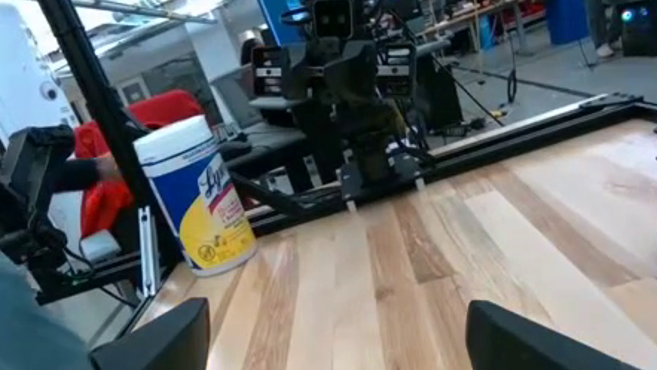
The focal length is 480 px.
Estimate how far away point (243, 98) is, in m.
2.869
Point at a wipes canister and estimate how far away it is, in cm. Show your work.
Location: (179, 155)
Opposite edges: (166, 126), (231, 268)
Size in pixels = √((231 − 166)² + (268 − 126)²) = 156 px
True size ≈ 21.3 cm
Distance = focal length × true size / size in pixels = 480 × 21.3 / 156 = 65.5 cm
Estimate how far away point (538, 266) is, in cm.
43.1
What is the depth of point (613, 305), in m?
0.353
